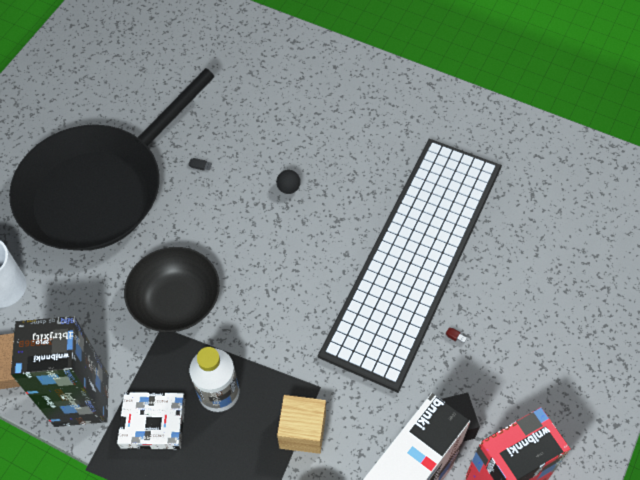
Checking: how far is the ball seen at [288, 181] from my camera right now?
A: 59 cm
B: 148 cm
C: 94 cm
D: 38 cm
B: 148 cm
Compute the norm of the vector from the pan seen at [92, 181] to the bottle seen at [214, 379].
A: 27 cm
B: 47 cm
B: 47 cm
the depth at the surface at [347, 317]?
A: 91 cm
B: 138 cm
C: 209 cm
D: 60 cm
B: 138 cm
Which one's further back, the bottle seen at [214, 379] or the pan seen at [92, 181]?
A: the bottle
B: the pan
B: the pan
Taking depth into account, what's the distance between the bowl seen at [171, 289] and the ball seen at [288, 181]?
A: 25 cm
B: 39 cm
A: 25 cm
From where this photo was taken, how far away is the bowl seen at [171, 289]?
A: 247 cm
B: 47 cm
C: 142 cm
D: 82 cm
C: 142 cm
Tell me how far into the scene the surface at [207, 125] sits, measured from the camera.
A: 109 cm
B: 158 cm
B: 158 cm
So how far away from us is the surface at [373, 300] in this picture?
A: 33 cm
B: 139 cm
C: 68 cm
B: 139 cm
